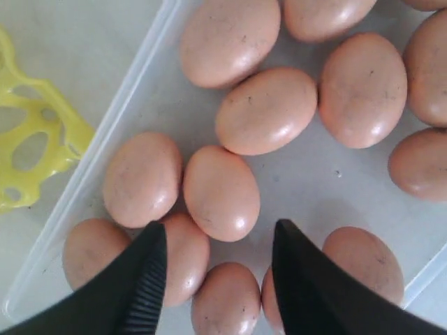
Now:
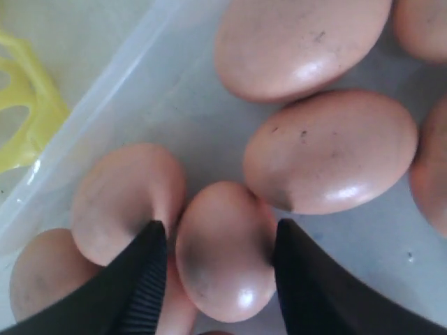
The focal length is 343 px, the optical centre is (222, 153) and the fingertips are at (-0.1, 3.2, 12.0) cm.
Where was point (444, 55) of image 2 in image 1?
[315, 36]
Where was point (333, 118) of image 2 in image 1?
[264, 86]
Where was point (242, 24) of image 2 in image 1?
[196, 41]
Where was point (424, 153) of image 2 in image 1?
[322, 97]
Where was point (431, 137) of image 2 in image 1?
[323, 85]
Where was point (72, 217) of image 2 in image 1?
[108, 196]
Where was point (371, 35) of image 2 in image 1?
[273, 32]
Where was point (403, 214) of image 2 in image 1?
[322, 142]
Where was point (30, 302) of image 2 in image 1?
[85, 269]
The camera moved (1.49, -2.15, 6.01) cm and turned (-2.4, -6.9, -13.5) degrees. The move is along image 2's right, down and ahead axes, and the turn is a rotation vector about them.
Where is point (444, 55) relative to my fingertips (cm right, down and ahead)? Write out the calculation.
Match in image 1: (315, 36)
Lens distortion: small
With the camera's turn undone = (315, 36) rotated by (2.4, 6.9, 13.5) degrees = (391, 46)
Shift in x = 391 − 444 = -53 px
Pixels from centre = 391 − 222 = 169 px
Depth = (focal length × move right − pixels from centre × move ahead) ÷ shift = (343 × 1.49 − 169 × 6.01) ÷ (-53) = (511.07 − 1015.69) ÷ (-53) = -504.62 ÷ (-53) = 9.5 cm
Right of the camera = (x − centre x) × depth ÷ focal length = (444 − 222) × 9.5 ÷ 343 = 6.1 cm
Down from the camera = (y − centre y) × depth ÷ focal length = (55 − 153) × 9.5 ÷ 343 = -2.7 cm
Offset = (right, down, depth) − fingertips = (6.1, -2.7, 9.5) − (-0.1, 3.2, 12.0) = (6.2, -5.9, -2.5) cm
Is that point where the fingertips would close? no
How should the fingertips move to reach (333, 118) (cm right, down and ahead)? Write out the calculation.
Match in image 1: (264, 86)
Lens distortion: small
With the camera's turn undone = (264, 86) rotated by (2.4, 6.9, 13.5) degrees = (324, 86)
Shift in y = 86 − 118 = -32 px
Pixels from centre = 86 − 153 = -67 px
Depth = (focal length × move down − pixels from centre × move ahead) ÷ shift = (343 × (-2.15) − (-67) × 6.01) ÷ (-32) = (-737.45 − (-402.67)) ÷ (-32) = -334.78 ÷ (-32) = 10.5 cm
Right of the camera = (x − centre x) × depth ÷ focal length = (333 − 222) × 10.5 ÷ 343 = 3.4 cm
Down from the camera = (y − centre y) × depth ÷ focal length = (118 − 153) × 10.5 ÷ 343 = -1.1 cm
Offset = (right, down, depth) − fingertips = (3.4, -1.1, 10.5) − (-0.1, 3.2, 12.0) = (3.5, -4.3, -1.5) cm
Is that point where the fingertips would close? no
